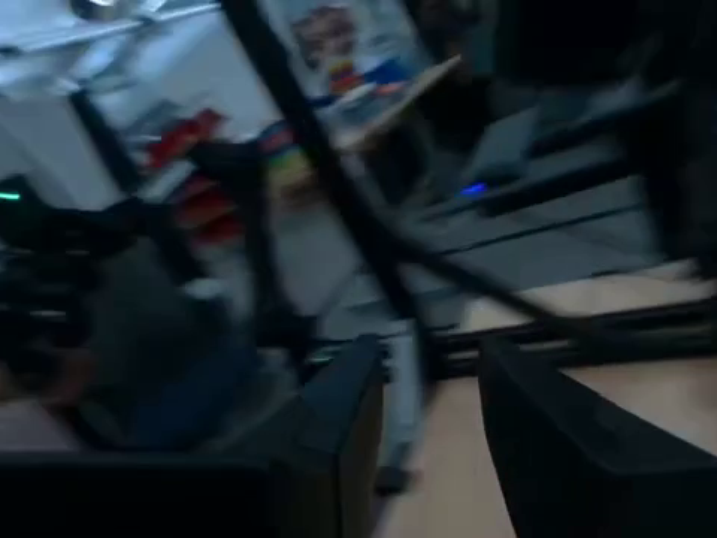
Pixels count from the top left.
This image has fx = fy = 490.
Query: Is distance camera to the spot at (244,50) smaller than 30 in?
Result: Yep.
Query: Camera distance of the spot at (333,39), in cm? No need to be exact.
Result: Approximately 348 cm.
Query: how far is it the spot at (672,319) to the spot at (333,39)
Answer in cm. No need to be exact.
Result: Approximately 344 cm.
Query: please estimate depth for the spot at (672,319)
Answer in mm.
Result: Approximately 537 mm.
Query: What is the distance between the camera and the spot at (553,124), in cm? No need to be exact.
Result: Approximately 111 cm.
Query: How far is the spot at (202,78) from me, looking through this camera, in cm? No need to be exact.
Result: Approximately 419 cm.
